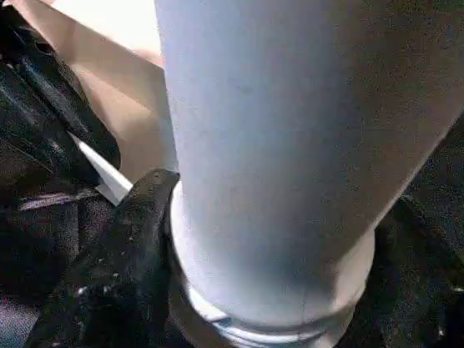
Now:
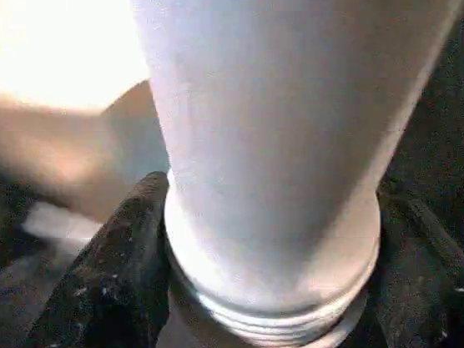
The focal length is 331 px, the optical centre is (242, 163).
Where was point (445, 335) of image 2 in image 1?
on the gripper
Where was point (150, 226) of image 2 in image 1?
on the gripper
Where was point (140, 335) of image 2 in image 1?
on the gripper
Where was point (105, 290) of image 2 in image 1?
on the gripper
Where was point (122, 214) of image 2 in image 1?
on the gripper
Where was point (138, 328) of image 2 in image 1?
on the gripper
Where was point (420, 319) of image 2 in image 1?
on the gripper
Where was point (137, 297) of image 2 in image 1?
on the gripper
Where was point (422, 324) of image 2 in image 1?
on the gripper
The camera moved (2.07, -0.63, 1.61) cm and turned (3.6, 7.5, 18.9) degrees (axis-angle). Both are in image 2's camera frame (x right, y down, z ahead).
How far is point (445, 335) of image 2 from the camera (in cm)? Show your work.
In image 1: it moves with the camera, so can't triangulate
Estimated depth: about 6.1 cm
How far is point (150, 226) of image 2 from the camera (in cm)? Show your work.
In image 1: it moves with the camera, so can't triangulate
Estimated depth: about 7.4 cm
